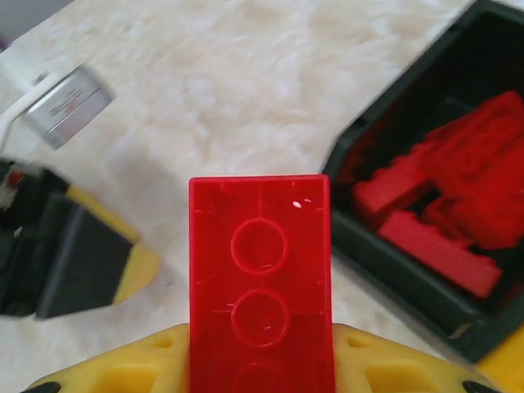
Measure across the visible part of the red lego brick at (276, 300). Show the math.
Physical size ≈ 3.1 cm
Endpoints: (191, 300), (329, 300)
Size in the image = 329 - 191 = 138 px
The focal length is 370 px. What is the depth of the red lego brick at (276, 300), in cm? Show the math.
Distance from the camera = focal length × physical size / size in the image = 370 × 3.1 / 138 = 8.3 cm
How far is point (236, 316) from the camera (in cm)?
8.0
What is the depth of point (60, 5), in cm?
48.3
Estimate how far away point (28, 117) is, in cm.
18.2
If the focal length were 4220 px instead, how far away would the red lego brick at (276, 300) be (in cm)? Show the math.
Distance from the camera = focal length × physical size / size in the image = 4220 × 3.1 / 138 = 94.8 cm
